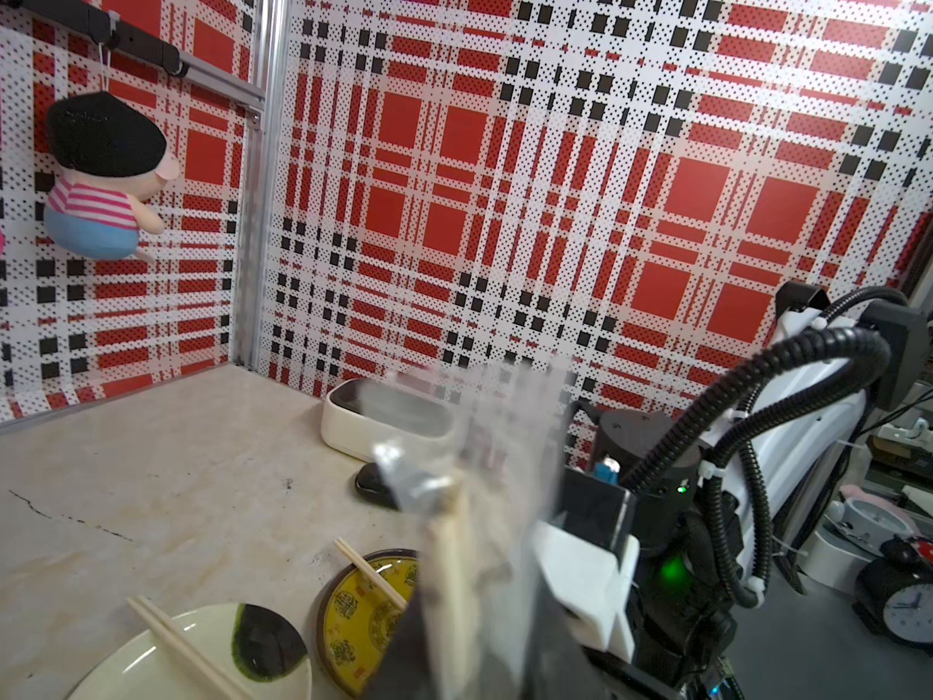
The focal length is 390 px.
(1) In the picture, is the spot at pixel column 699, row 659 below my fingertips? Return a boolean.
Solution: True.
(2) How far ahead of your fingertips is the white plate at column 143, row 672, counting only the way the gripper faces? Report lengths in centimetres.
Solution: The white plate at column 143, row 672 is 9.1 cm ahead.
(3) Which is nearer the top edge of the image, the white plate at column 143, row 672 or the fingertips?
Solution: The fingertips are closer to the top edge than the white plate at column 143, row 672.
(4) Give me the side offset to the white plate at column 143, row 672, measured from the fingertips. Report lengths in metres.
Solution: Close to 0.241 m left.
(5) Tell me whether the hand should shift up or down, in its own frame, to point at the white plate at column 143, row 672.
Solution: Shift down.
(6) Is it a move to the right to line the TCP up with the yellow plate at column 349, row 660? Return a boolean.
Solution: False
